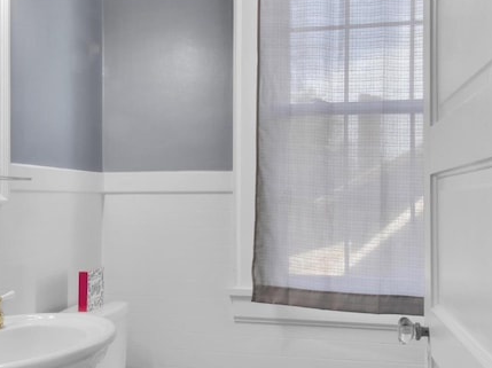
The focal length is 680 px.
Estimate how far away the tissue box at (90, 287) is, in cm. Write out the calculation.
Endpoints: (91, 270), (89, 311)
Physical span ≈ 15.2 cm
Apparent span = √((91 − 89)² + (311 − 270)²) = 41 px
Distance = focal length × physical span ÷ apparent span = 680 × 15.2 ÷ 41 = 252.1 cm
